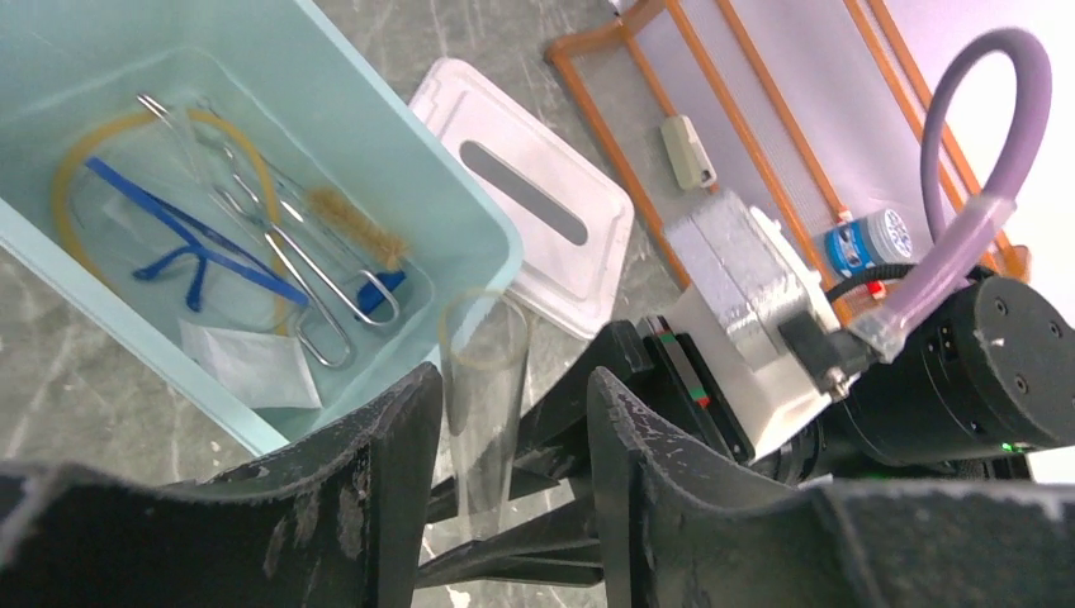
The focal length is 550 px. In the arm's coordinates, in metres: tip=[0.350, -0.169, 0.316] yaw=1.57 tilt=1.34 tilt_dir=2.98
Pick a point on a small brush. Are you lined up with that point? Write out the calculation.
Small brush: at (330, 203)
Going straight down, the gripper lands at: (513, 371)
Gap right in the image ≈ -0.006 m
Gap up in the image ≈ 0.194 m
Image right, in the arm's axes = (cos(yaw), sin(yaw)) = (cos(1.57), sin(1.57)) = (0.001, 1.000)
Image up, in the arm's axes = (-sin(yaw), cos(yaw)) = (-1.000, 0.001)
Move = gap right × image right + gap up × image up = -0.006 × (0.001, 1.000) + 0.194 × (-1.000, 0.001) = (-0.194, -0.006) m
New position = tip + move = (0.350, -0.169) + (-0.194, -0.006) = (0.156, -0.175) m
Distance to move = √((-0.194)² + (-0.006)²) = 0.194 m
Lined up (within 0.02 m)? 0.194 ≥ 0.02, so no
